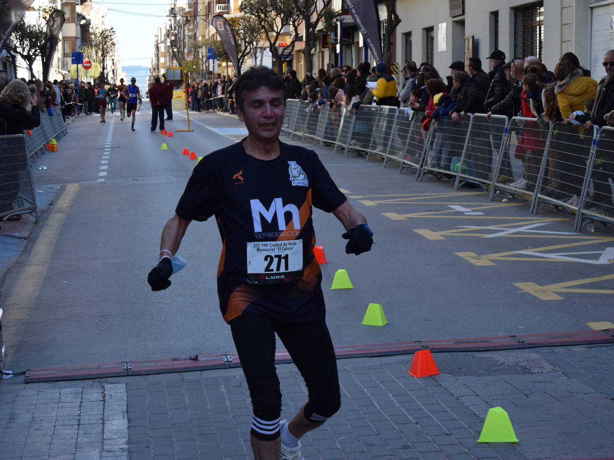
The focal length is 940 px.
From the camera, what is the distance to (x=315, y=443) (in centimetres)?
448

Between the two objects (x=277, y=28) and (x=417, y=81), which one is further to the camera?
(x=277, y=28)

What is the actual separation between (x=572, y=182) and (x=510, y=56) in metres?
14.5

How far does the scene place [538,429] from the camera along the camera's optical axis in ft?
15.1

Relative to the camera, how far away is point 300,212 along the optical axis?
12.4ft

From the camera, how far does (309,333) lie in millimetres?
3732

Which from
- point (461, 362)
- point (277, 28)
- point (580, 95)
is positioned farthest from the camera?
point (277, 28)

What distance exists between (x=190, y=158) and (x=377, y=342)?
15049 millimetres

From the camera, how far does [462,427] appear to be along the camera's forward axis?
4.64 metres

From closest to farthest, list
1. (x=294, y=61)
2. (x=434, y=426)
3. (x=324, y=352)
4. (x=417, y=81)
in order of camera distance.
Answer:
1. (x=324, y=352)
2. (x=434, y=426)
3. (x=417, y=81)
4. (x=294, y=61)

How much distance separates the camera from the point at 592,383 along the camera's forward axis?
208 inches

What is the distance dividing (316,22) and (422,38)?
838cm

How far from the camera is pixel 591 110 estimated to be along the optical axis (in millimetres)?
11272

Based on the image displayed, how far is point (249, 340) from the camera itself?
11.9 feet

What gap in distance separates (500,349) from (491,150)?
7735 mm

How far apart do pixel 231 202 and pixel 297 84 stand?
28.3m

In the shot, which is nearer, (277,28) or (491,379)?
(491,379)

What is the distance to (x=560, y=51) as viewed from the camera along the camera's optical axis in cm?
2114

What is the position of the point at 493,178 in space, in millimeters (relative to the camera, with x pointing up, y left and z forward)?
(730, -2635, 13257)

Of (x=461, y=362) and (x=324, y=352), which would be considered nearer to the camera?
(x=324, y=352)

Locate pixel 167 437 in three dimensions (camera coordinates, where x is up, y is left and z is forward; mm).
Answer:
(-1014, 682, 4567)

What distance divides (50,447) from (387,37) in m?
23.1

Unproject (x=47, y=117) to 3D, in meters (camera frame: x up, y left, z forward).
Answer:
(3.24, 7.45, 26.89)
